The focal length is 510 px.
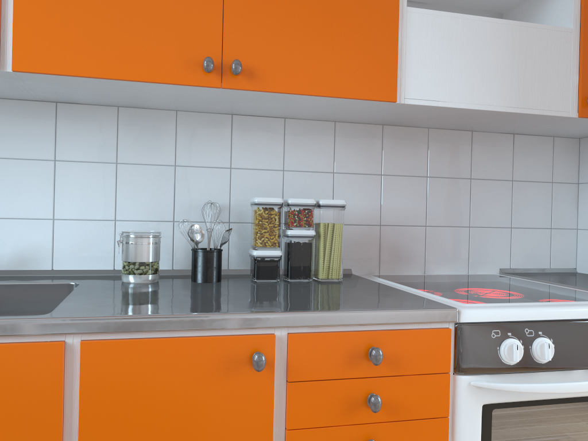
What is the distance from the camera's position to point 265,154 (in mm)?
1773

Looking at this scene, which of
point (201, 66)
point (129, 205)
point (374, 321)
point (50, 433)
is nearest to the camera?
point (50, 433)

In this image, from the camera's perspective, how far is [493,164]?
1989mm

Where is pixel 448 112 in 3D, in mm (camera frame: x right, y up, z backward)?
(545, 328, -1636)

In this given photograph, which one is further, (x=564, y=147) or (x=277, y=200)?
(x=564, y=147)

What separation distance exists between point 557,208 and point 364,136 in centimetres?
88

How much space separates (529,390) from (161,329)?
0.87 metres

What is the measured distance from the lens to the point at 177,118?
1.70 meters

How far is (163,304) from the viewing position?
116 cm

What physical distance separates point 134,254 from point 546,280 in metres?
1.39

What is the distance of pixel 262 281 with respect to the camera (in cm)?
156

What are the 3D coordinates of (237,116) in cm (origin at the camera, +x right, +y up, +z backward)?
(-14, 34, -175)

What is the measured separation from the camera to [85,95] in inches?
59.4

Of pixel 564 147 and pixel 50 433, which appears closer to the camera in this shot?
pixel 50 433

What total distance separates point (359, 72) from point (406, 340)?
77 cm

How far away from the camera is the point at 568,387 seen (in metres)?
1.22

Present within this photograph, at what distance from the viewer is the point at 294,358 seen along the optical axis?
1.11m

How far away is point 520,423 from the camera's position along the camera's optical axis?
1251 mm

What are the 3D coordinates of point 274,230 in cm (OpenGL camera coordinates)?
(-1, -5, -157)

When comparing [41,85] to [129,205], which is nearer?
[41,85]

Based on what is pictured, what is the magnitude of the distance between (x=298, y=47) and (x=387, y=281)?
785 millimetres

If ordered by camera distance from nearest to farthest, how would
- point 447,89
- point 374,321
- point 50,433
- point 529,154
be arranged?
point 50,433, point 374,321, point 447,89, point 529,154

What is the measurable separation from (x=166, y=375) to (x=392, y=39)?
111 centimetres
